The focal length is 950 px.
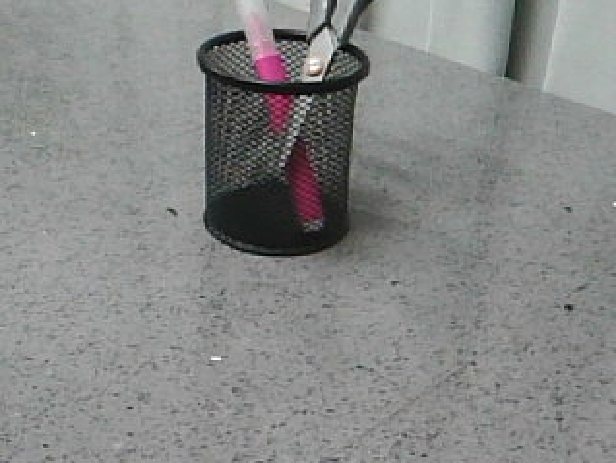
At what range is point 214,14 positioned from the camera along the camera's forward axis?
0.877 metres

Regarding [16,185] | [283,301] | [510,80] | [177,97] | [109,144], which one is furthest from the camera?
[510,80]

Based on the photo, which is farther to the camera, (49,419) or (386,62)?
(386,62)

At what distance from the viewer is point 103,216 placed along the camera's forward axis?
533mm

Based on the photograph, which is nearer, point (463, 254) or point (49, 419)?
point (49, 419)

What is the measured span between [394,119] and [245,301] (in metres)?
0.263

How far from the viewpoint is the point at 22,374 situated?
40.3 centimetres

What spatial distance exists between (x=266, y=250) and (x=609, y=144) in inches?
11.29

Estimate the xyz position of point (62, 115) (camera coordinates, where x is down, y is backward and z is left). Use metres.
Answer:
(-0.079, -0.654, 0.167)

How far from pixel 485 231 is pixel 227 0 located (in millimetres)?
469

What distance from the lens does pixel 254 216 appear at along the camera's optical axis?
1.641 feet

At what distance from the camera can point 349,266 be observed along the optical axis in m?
0.499

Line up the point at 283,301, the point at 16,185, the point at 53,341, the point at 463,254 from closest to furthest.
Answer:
1. the point at 53,341
2. the point at 283,301
3. the point at 463,254
4. the point at 16,185

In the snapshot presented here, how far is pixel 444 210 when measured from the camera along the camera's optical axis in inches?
22.20

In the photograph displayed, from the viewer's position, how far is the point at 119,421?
0.380 metres

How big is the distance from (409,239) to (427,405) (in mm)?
148

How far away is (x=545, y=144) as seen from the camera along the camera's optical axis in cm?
65.5

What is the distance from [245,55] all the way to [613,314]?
23.6cm

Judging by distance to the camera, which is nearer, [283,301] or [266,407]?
[266,407]

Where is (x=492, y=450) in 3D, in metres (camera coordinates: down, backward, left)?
(0.088, -0.377, -0.074)

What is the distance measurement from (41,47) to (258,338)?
16.83 inches

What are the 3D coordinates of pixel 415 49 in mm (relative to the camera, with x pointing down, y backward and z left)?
(-155, -823, -92)

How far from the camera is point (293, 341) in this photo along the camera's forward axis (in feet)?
1.430
